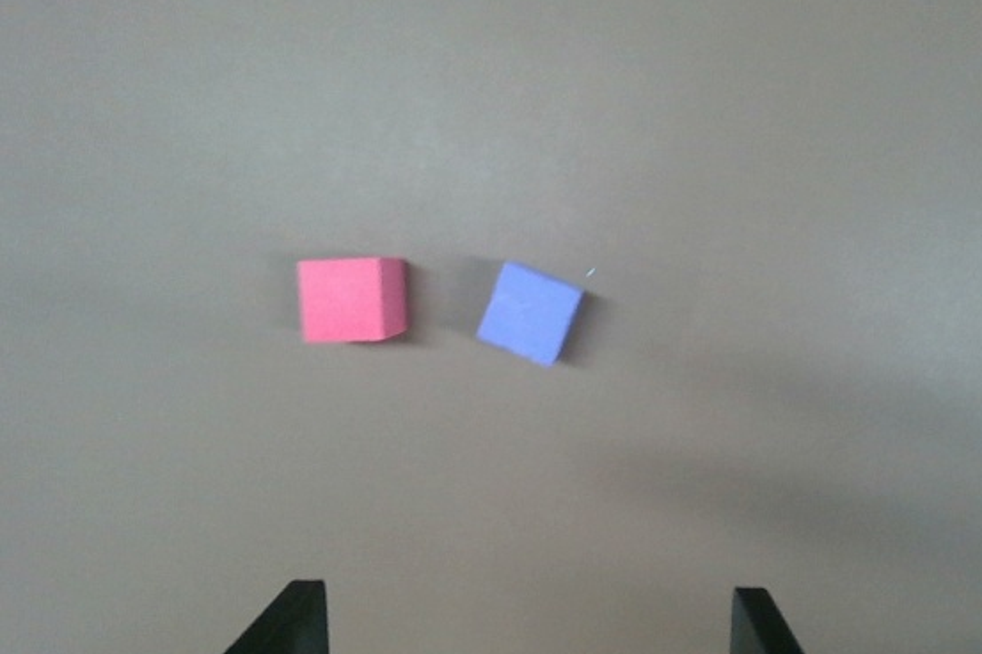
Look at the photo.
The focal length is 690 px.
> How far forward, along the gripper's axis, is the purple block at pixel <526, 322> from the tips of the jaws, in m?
0.334 m
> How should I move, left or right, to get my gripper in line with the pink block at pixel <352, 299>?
left
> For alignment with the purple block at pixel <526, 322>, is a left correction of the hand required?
yep
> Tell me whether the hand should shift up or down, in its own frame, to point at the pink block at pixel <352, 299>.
up
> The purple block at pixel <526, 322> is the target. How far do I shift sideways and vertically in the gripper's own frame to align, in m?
left: 0.024 m and up: 0.061 m
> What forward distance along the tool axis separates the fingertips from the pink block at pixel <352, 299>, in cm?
34.0 cm
